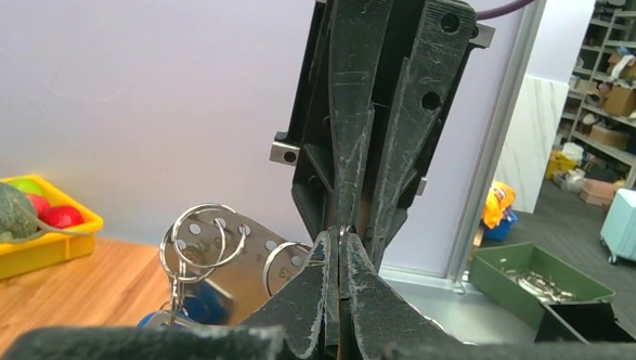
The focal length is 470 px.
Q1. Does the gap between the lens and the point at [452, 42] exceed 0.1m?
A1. yes

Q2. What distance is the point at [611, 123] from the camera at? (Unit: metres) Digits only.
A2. 5.461

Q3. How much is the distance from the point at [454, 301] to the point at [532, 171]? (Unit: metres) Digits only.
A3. 3.345

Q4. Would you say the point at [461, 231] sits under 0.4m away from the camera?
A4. no

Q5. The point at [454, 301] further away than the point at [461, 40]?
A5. yes

